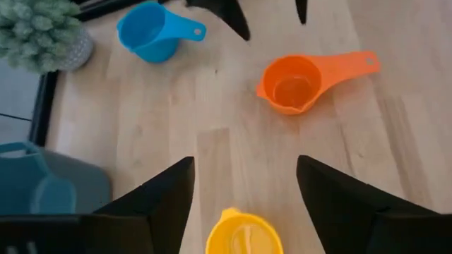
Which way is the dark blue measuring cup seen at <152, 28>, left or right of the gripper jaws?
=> left
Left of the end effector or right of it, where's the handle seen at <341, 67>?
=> right
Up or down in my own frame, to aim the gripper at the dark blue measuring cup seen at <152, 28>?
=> up
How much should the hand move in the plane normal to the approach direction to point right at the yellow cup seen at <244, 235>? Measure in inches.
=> right 0.3 / down 6.0
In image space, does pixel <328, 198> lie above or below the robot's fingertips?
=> below
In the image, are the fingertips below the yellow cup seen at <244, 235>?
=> no
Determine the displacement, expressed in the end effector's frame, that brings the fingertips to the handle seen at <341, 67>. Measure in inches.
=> right 4.7 / up 1.3 / forward 6.8
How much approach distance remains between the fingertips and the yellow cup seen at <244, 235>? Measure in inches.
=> 4.4
